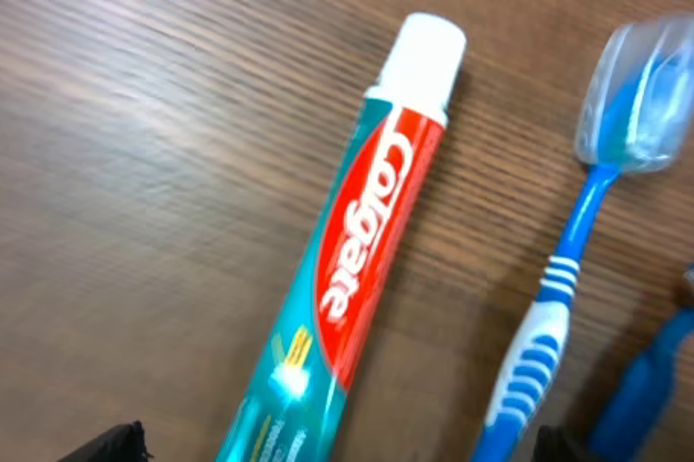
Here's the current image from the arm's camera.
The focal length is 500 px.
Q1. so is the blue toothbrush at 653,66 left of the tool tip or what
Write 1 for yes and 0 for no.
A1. 0

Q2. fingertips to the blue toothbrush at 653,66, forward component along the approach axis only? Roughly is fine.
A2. That'd be 55 mm.

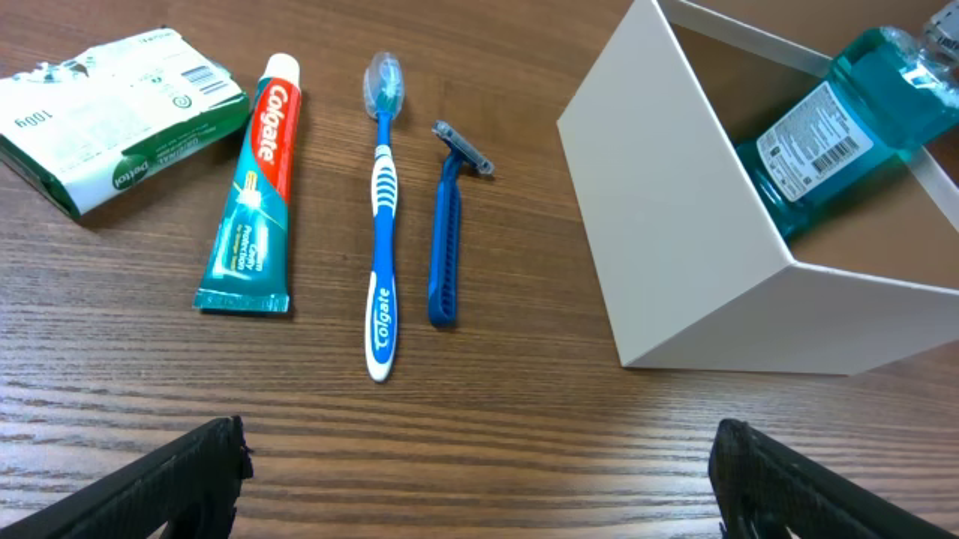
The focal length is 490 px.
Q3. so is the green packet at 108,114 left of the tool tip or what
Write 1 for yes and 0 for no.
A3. 1

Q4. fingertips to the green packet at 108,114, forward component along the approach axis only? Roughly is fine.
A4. That'd be 125 mm.

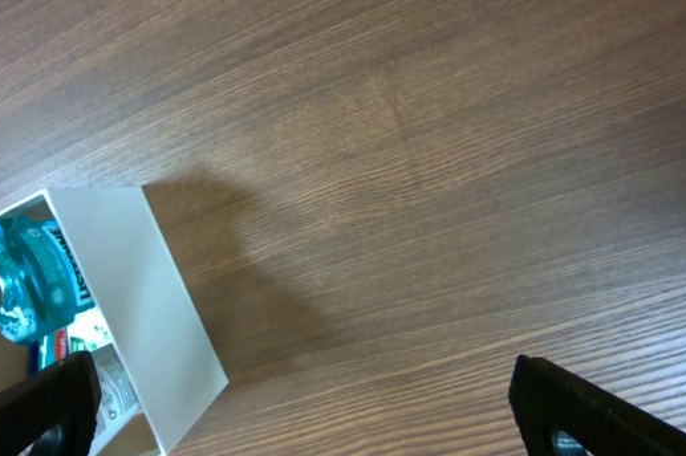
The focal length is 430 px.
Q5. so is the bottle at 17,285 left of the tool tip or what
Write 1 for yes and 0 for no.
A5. 1

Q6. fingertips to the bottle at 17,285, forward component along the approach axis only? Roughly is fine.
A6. That'd be 124 mm.

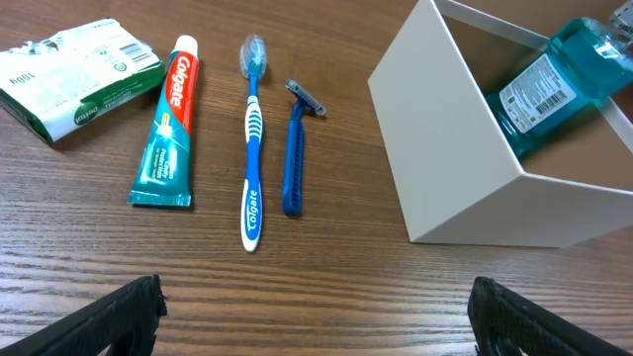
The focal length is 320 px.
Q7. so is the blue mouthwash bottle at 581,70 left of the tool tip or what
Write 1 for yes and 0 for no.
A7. 0

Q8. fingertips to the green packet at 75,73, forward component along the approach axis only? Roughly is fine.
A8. That'd be 127 mm.

